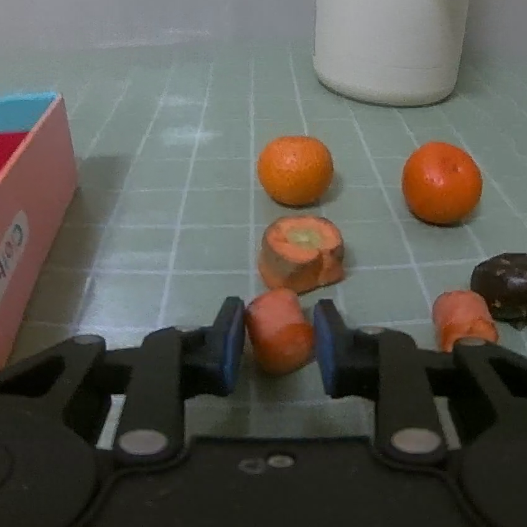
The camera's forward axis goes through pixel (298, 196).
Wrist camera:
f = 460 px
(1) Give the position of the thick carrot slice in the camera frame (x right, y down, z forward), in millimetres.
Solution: (7, 20, 172)
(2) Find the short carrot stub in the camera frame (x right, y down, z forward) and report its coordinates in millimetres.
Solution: (-2, 44, 141)
